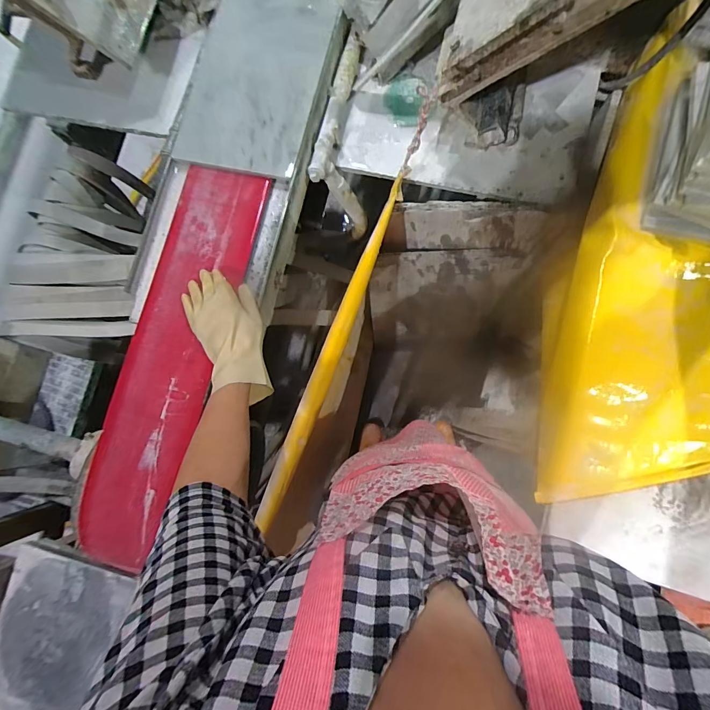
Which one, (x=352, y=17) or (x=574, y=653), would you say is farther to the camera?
(x=352, y=17)

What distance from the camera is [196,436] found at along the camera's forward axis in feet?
1.354

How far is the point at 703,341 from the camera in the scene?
49.1cm

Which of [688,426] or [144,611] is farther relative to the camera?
[688,426]

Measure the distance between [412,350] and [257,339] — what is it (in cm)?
89.2

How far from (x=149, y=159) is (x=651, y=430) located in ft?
4.617

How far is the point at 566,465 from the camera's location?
48.1cm

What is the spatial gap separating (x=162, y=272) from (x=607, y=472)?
68.9 cm

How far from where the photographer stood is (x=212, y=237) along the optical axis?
57.6 centimetres

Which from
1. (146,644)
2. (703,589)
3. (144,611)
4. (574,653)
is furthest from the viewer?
(703,589)

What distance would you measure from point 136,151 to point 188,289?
843 mm

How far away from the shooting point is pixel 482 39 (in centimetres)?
43.4

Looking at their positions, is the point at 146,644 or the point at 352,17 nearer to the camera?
the point at 146,644

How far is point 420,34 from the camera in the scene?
590 mm

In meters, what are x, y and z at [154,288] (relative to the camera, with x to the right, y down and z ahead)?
(-0.309, -0.103, 0.571)

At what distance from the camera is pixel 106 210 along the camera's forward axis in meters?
1.101

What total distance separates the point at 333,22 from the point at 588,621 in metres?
0.809

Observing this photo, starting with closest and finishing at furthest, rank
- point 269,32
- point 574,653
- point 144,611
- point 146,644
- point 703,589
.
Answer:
point 574,653
point 146,644
point 144,611
point 703,589
point 269,32

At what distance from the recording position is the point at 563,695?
0.529 ft

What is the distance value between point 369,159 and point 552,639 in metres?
0.664

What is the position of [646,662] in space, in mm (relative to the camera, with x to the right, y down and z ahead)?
(139, 147, 176)

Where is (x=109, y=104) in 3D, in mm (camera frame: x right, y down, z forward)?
(-541, -550, 814)

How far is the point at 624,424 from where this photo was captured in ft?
1.564
